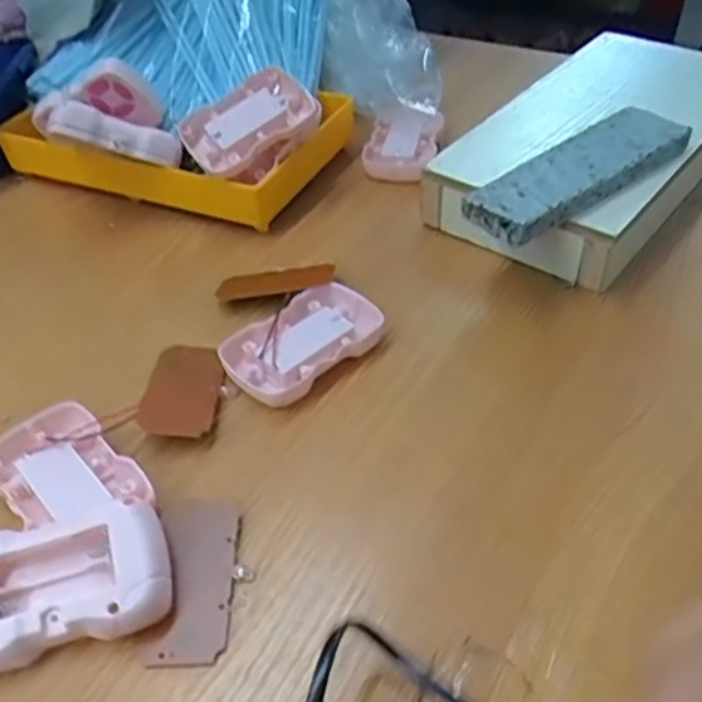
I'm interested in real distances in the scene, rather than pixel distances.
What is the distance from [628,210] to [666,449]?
0.503ft

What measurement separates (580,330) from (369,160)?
0.22 metres

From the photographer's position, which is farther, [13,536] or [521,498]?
[521,498]

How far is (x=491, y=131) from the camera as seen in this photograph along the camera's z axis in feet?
1.60

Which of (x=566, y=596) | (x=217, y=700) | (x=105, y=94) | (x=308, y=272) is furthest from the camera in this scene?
(x=105, y=94)

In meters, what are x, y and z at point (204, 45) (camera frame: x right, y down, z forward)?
(-0.111, -0.232, 0.537)

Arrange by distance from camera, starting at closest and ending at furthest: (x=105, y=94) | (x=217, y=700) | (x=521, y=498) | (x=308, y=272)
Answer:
(x=217, y=700) → (x=521, y=498) → (x=308, y=272) → (x=105, y=94)

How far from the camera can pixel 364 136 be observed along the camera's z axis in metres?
0.57

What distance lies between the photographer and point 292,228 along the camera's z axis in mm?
493

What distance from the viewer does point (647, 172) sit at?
430 mm

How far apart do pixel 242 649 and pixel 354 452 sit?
10.9 centimetres

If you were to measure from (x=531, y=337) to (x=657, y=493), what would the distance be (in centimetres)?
11.8

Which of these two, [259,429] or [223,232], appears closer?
[259,429]

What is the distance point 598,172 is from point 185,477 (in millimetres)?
287

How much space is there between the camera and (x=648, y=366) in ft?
1.26

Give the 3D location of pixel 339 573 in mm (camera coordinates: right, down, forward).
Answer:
(-5, 97, 308)

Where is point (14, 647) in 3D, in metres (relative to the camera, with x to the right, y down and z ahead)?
(-0.129, 0.114, 0.271)

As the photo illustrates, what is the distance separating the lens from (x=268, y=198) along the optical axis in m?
0.47

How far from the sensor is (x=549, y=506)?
332 millimetres

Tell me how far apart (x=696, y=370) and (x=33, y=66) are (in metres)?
0.54

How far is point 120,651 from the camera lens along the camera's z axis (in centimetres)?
28.2

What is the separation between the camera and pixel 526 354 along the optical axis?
1.324ft

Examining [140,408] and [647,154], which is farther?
[647,154]
